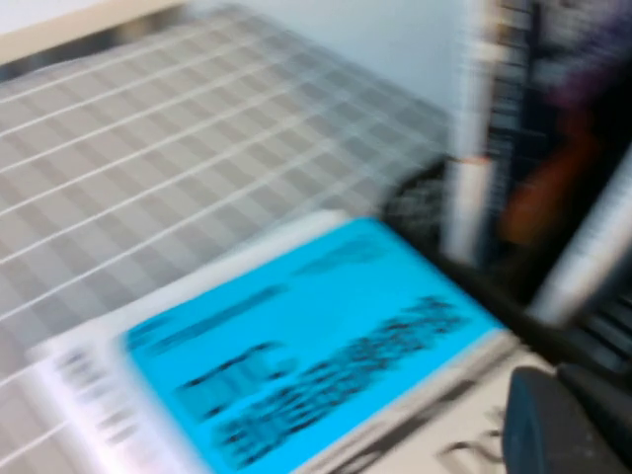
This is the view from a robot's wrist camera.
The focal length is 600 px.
How far into the scene is the spot at pixel column 355, row 51, counting from the camera?
From the viewpoint of this photo, the spot at pixel column 355, row 51 is 68.0 cm away.
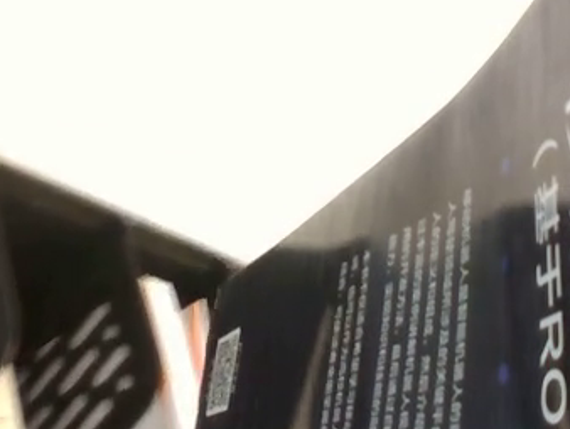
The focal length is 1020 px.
How far into the scene is the spot at pixel column 96, row 372, counting from the camera?
From the viewpoint of this photo, the spot at pixel column 96, row 372 is 42.3 cm away.
